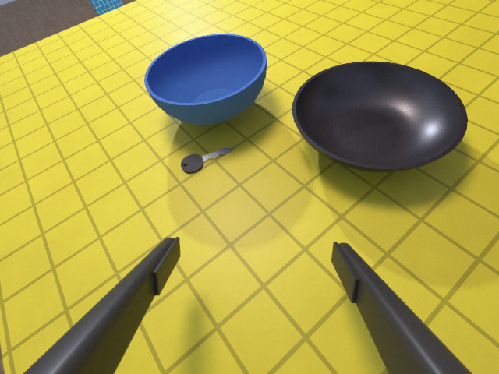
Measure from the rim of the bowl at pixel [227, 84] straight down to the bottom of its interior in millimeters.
44
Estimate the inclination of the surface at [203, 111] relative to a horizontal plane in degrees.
83
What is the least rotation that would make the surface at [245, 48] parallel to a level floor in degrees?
81
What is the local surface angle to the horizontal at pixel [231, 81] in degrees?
36
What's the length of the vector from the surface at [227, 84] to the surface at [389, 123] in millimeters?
173
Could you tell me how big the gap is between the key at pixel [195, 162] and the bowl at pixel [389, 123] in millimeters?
63
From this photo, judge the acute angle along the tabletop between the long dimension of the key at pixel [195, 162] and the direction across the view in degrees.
11
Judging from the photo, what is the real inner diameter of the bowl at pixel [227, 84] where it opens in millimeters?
110
